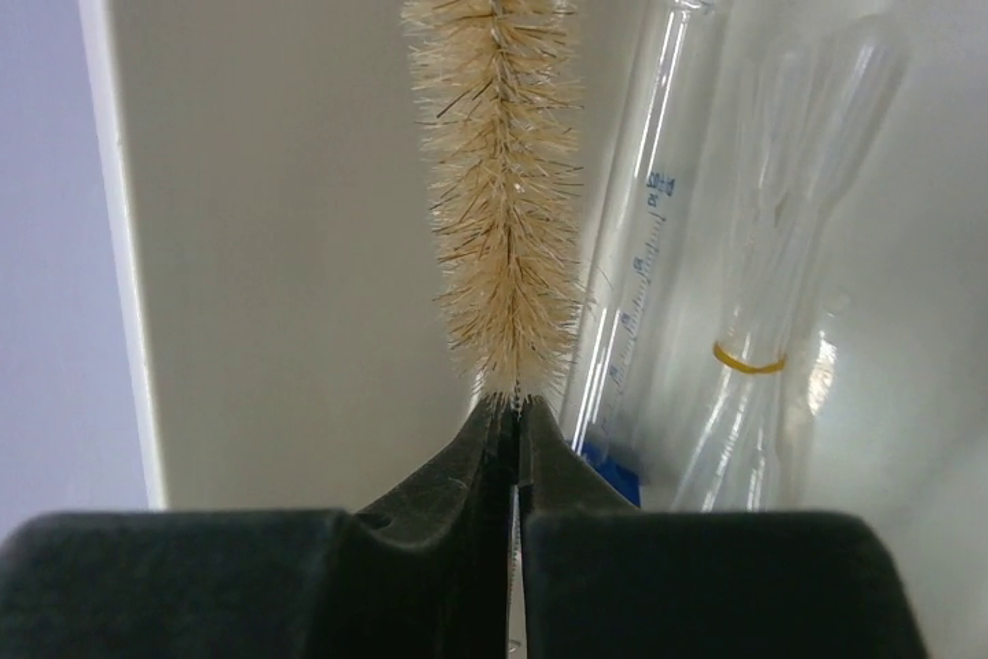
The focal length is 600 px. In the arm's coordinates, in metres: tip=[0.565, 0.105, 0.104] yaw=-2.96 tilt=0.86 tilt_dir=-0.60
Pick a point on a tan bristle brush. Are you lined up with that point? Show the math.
Tan bristle brush: at (509, 165)
Going straight down, the gripper lands at: (665, 335)
Offset right in the picture: about 0.019 m (measured in the arm's xy plane; from this camera angle, the point appears left of the landing spot)
Offset up in the picture: about 0.060 m
Picture right, in the arm's axes = (cos(yaw), sin(yaw)) = (cos(-2.96), sin(-2.96)) = (-0.984, -0.181)
Picture up, in the arm's axes = (-sin(yaw), cos(yaw)) = (0.181, -0.984)
Move = offset right * picture right + offset up * picture up = 0.019 * (-0.984, -0.181) + 0.060 * (0.181, -0.984) = (-0.008, -0.062) m
Goal = tip + move = (0.565, 0.105) + (-0.008, -0.062) = (0.557, 0.043) m
Length of the move = sqrt((-0.008)^2 + (-0.062)^2) = 0.063 m
Lined up (within 0.02 m)? 0.063 >= 0.02, so no
